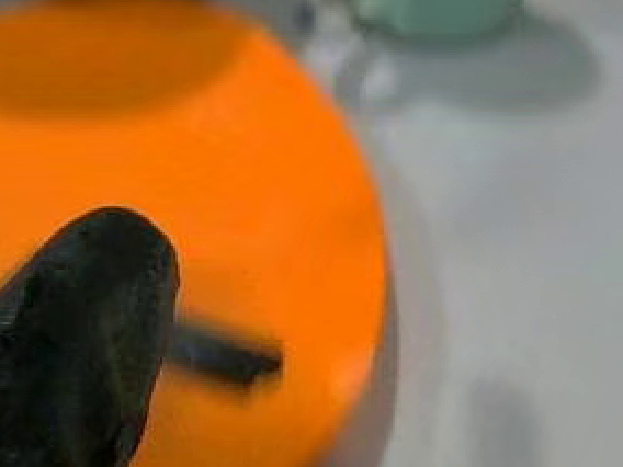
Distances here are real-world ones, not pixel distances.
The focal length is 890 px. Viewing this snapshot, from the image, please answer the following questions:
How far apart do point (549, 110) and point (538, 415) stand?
0.131 meters

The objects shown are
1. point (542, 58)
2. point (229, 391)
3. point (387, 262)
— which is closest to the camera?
point (229, 391)

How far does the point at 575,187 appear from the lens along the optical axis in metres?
0.278

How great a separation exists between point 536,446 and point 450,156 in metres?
0.109

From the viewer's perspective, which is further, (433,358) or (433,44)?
(433,44)

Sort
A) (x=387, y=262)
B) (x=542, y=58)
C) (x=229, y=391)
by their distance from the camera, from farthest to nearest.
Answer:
(x=542, y=58) → (x=387, y=262) → (x=229, y=391)

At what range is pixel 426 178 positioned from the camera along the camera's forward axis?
0.919 feet

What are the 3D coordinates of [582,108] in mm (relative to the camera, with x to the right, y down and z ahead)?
(97, -45, 310)

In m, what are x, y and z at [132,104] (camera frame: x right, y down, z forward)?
(-0.058, -0.043, 0.299)

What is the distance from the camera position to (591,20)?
35.7cm

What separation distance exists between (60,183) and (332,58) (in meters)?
0.113

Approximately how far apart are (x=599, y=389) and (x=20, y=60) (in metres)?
0.215

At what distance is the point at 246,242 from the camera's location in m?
0.251

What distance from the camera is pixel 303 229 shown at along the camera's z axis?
9.87 inches

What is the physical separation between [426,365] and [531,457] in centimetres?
3.5

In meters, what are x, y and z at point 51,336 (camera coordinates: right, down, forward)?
(-0.021, 0.008, 0.076)

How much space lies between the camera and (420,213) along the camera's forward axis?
0.268 meters

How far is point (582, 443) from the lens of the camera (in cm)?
21.0

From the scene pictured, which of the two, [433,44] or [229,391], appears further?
[433,44]

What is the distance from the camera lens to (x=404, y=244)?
258 millimetres

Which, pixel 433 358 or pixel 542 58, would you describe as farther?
pixel 542 58

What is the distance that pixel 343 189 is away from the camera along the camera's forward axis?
25.7 cm

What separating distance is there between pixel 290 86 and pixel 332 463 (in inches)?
5.18
